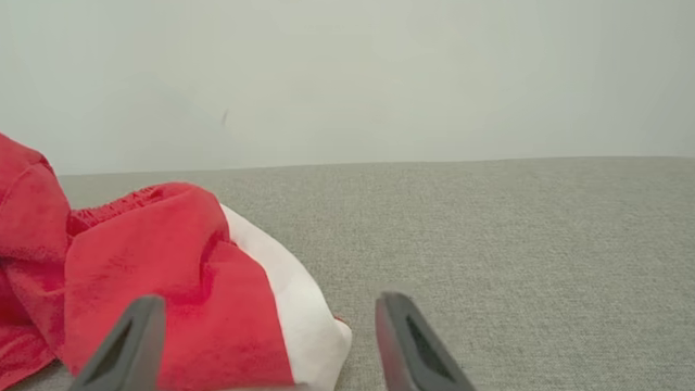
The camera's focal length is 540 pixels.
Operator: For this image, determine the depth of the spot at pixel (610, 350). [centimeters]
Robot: 24.7
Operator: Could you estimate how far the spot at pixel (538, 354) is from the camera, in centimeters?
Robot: 24.3
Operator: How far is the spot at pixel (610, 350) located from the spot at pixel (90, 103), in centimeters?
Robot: 61.9
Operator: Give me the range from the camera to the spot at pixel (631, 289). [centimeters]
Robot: 29.0
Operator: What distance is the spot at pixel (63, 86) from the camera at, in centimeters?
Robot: 63.9
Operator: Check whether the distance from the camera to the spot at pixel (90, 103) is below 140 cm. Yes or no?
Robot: Yes
